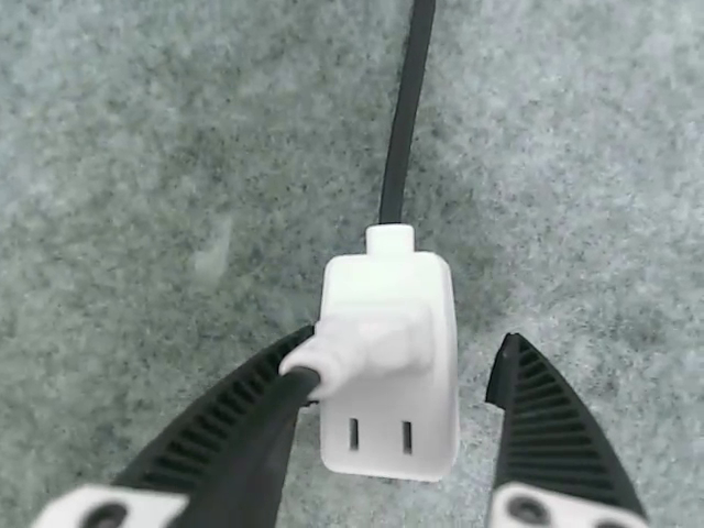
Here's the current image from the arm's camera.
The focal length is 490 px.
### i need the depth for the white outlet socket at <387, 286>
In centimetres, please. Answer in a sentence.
From the lens, the white outlet socket at <387, 286> is about 11.2 cm away.

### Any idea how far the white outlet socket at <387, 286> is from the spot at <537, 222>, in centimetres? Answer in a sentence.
Measured in 3D, the distance from the white outlet socket at <387, 286> to the spot at <537, 222> is 5.3 cm.

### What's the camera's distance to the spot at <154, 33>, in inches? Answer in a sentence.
The spot at <154, 33> appears at a camera distance of 5.0 in.

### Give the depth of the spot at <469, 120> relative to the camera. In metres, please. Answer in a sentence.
Along the camera's viewing axis, the spot at <469, 120> is 0.136 m out.

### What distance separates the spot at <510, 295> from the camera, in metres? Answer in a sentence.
The spot at <510, 295> appears at a camera distance of 0.139 m.

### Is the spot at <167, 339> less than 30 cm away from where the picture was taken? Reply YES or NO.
YES

